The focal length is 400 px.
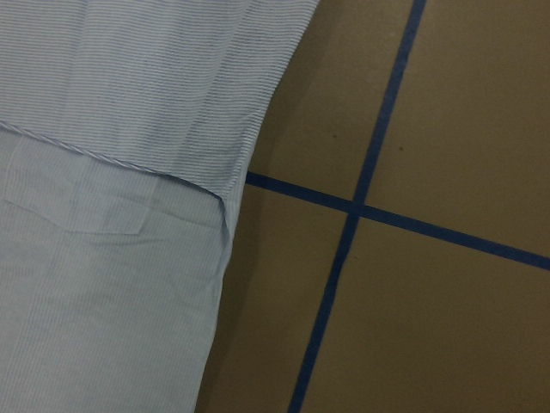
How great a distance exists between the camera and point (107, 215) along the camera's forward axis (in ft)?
1.017

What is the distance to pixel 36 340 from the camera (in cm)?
31.5

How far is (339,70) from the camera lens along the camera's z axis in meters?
0.323

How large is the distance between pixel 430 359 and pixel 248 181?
0.206 metres

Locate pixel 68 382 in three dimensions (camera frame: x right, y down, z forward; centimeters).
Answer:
(-16.5, 14.1, 31.5)

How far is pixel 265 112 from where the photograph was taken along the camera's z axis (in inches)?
12.35

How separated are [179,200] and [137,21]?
0.147m

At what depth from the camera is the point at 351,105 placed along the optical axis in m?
0.323

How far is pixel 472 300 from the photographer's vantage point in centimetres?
32.3

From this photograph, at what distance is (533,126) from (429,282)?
154 mm

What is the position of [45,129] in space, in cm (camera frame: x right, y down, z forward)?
(-18.1, -6.0, 31.2)

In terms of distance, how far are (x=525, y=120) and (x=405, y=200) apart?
0.119 m

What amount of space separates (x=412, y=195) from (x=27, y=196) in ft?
0.996

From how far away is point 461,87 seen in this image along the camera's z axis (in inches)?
12.74

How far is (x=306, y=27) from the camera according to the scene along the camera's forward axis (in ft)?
1.055

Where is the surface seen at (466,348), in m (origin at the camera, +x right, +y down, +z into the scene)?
(0.154, 0.117, 0.322)

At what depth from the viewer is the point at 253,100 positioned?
0.310 metres

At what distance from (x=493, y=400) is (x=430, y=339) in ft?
0.236
